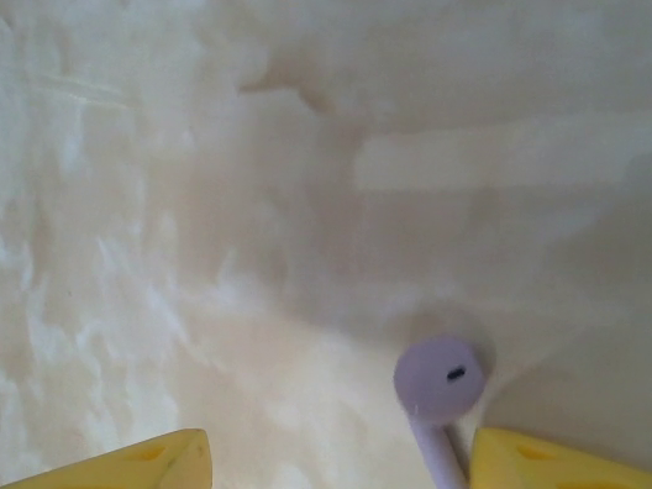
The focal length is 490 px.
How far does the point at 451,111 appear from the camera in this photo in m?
0.092

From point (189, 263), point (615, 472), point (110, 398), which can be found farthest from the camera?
point (110, 398)

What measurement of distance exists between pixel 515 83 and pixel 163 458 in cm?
8.7

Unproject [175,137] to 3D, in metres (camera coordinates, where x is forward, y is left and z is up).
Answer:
(0.139, 0.042, 0.030)

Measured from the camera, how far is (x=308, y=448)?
116 mm

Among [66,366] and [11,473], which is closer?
[66,366]

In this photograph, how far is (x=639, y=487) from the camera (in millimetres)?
65

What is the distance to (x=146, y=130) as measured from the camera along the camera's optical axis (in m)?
0.147

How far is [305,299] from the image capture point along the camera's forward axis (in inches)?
4.51

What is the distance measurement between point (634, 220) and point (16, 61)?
8.50 inches

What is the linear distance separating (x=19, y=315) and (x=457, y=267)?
193 mm

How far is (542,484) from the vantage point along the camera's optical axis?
0.066 m

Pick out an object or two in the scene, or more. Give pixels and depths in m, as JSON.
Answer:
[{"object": "marbled bench", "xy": [129, 215], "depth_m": 0.154}, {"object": "lilac earbud", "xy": [438, 387], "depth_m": 0.088}]

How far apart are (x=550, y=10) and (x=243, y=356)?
0.102m

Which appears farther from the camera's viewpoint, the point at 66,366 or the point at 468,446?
the point at 66,366

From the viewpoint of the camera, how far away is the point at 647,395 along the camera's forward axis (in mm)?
75

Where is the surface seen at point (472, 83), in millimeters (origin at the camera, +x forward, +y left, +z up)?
(90, -27, 29)

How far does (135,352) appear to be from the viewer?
15.7 cm
